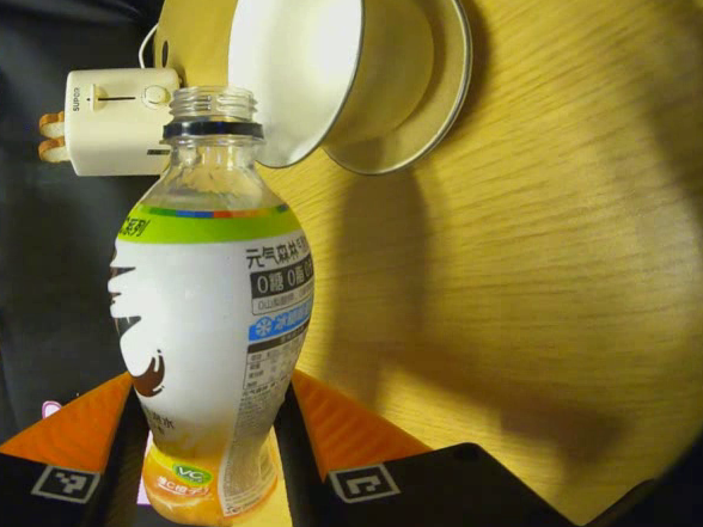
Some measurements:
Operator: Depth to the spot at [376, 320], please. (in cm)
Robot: 21.6 cm
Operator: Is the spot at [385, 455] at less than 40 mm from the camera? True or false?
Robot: False
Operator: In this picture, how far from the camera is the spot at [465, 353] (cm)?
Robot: 16.7 cm
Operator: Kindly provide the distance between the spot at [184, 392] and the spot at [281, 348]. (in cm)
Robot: 2.9 cm
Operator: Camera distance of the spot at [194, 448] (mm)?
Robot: 100 mm
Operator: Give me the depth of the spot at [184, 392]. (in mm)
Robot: 88 mm
